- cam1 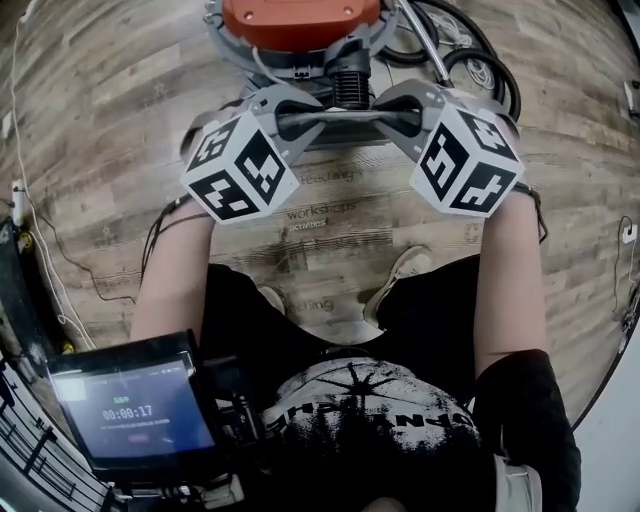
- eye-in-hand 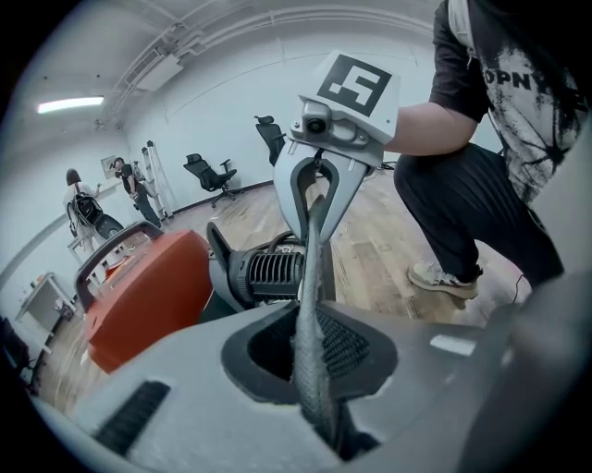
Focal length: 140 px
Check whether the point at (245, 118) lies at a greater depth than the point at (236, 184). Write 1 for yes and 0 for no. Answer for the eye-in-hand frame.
0
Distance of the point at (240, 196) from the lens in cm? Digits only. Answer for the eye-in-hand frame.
244
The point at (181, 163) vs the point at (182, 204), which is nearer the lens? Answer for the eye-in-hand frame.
point at (181, 163)
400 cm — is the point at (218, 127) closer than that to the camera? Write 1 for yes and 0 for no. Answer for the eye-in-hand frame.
1
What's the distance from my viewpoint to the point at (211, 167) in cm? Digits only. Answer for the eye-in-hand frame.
246
